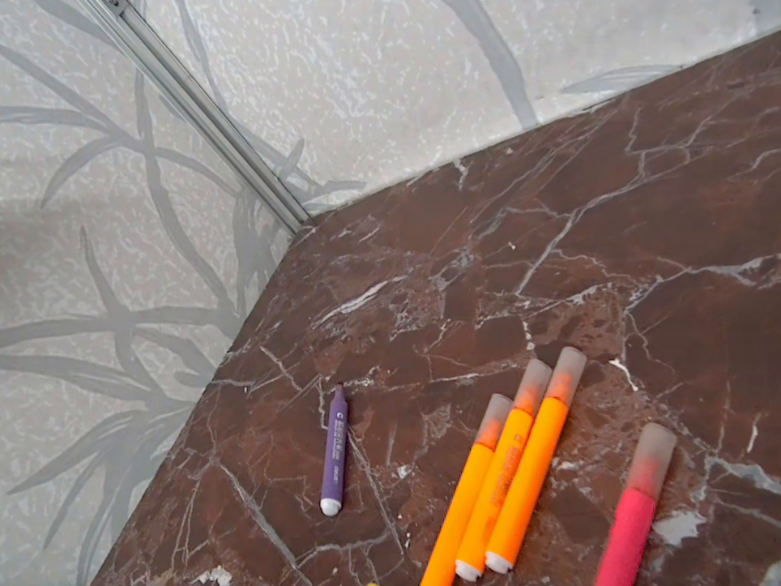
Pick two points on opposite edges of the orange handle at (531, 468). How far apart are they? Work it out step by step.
Real size ~ 9.9 cm
Opposite edges: (495, 570), (556, 399)
Apparent size = sqrt((556 - 495)**2 + (570 - 399)**2) = 182 px
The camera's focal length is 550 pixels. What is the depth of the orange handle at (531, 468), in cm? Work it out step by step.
Depth = focal length * real size / apparent size = 550 * 9.9 / 182 = 29.9 cm
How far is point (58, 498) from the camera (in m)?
0.642
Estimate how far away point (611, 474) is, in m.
0.289
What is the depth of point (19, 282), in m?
0.629
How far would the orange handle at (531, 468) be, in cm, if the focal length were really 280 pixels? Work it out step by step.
Depth = focal length * real size / apparent size = 280 * 9.9 / 182 = 15.2 cm
